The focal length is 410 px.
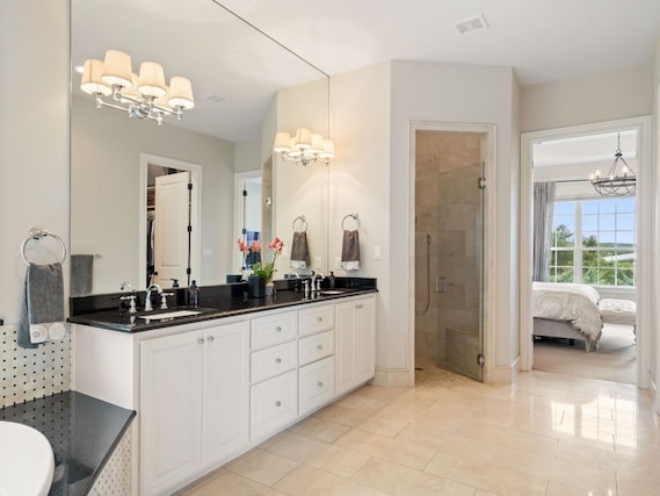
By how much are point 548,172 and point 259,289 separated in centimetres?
699

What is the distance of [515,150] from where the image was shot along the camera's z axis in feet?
13.8

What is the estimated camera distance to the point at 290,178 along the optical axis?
376cm

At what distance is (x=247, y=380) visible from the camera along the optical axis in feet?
7.90

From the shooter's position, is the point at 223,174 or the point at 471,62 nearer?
the point at 223,174

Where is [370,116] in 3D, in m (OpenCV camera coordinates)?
(0.38, -1.23, 3.90)

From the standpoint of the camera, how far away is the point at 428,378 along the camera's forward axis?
13.5 ft

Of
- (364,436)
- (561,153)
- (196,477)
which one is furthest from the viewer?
(561,153)

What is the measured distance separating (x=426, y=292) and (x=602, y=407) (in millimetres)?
1899

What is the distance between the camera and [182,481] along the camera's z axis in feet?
6.64

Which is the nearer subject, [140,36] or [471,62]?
[140,36]

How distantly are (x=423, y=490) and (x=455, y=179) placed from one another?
3.07 meters

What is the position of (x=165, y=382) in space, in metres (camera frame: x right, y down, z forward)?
(-0.79, 0.64, 1.95)

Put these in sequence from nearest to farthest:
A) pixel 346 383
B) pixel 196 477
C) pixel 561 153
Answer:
pixel 196 477 < pixel 346 383 < pixel 561 153

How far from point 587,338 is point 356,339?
11.4ft

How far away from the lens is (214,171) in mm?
2956

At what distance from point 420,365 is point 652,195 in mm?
2687

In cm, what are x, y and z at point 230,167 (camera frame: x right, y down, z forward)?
(-75, -60, 309)

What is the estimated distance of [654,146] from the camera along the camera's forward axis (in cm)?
379

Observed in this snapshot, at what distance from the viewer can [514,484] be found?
225 cm

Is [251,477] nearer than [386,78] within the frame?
Yes

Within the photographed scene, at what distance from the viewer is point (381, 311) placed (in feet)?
12.6

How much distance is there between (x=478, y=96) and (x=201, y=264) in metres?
2.93
